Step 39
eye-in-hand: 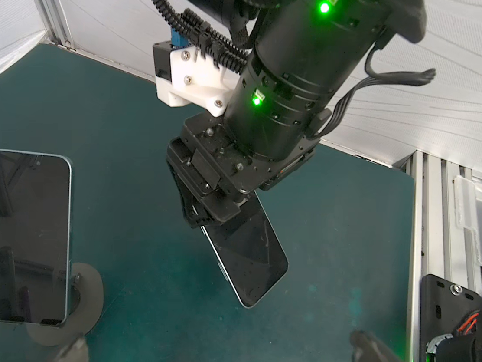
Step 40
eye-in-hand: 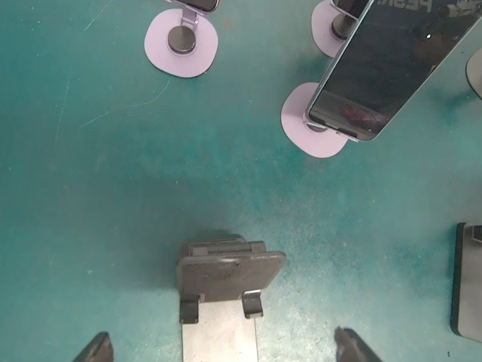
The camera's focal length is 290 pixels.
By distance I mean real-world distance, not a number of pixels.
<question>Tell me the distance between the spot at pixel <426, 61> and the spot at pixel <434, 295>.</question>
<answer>~22.7 cm</answer>
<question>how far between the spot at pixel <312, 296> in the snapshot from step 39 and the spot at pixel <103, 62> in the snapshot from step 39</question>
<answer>~50.7 cm</answer>
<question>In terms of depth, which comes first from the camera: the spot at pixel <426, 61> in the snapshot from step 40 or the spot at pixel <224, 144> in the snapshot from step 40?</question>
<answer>The spot at pixel <426, 61> in the snapshot from step 40</answer>
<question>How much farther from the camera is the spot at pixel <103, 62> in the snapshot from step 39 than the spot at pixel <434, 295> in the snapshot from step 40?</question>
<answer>20.4 cm</answer>
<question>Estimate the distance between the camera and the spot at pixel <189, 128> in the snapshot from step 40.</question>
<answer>~31.5 cm</answer>
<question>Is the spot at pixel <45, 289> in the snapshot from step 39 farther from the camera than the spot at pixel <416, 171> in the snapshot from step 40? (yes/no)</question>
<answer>No</answer>
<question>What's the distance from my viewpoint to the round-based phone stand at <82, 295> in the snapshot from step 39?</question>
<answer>~31.7 cm</answer>
